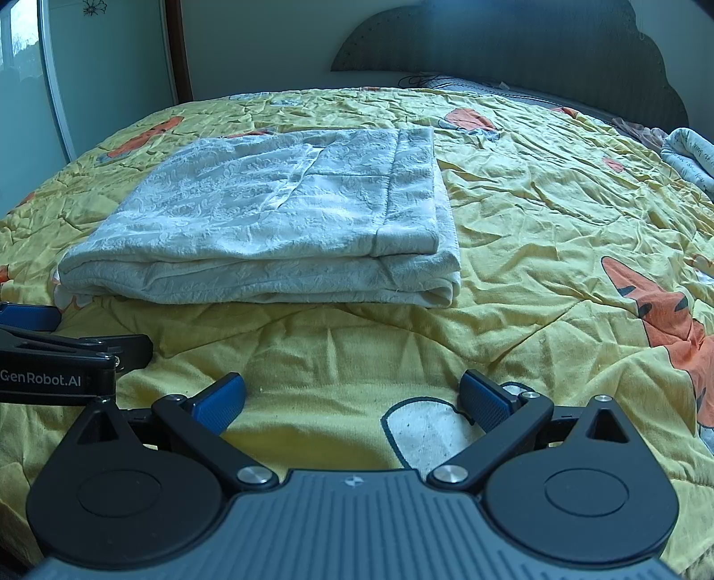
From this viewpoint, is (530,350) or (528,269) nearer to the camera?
(530,350)

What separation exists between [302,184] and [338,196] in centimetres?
2.9

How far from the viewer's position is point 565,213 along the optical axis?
25.9 centimetres

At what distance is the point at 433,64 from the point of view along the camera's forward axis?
3.689 ft

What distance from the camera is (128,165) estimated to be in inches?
14.63

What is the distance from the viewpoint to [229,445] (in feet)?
0.217

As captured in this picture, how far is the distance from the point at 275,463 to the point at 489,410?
0.083 meters

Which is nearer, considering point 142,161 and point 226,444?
point 226,444

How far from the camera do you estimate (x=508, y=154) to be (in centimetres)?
36.9

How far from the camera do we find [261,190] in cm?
22.4

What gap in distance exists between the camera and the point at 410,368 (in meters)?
0.150

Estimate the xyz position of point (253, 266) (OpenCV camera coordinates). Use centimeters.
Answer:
(-5.2, -1.8, 16.7)

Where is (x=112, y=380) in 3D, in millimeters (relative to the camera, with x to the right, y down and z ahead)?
(-98, 33, 107)

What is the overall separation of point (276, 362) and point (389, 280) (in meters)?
0.068

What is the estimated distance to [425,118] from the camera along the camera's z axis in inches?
17.01

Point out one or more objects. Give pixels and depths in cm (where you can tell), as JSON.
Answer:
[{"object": "dark headboard", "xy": [514, 40], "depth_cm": 98.6}, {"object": "bedspread", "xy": [536, 213], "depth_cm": 25.2}, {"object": "wardrobe door", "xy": [101, 67]}]

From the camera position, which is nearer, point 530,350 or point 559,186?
point 530,350

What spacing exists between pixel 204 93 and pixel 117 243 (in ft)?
5.167
